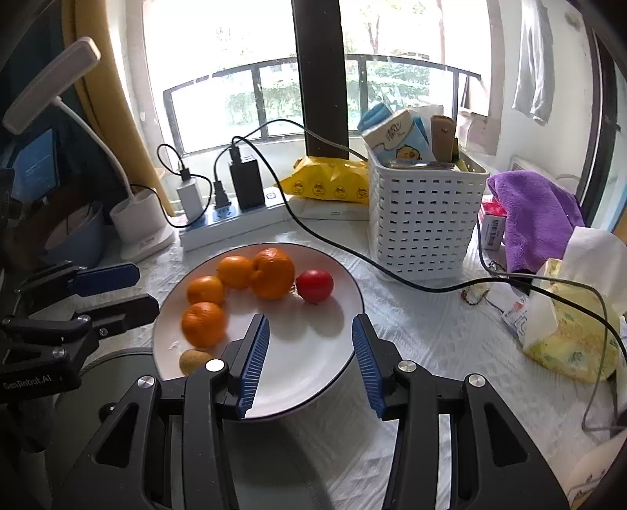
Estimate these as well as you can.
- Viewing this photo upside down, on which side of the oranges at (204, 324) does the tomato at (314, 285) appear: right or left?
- left
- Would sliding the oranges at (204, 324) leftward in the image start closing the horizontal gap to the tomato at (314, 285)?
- no
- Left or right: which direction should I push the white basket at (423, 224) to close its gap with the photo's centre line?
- left
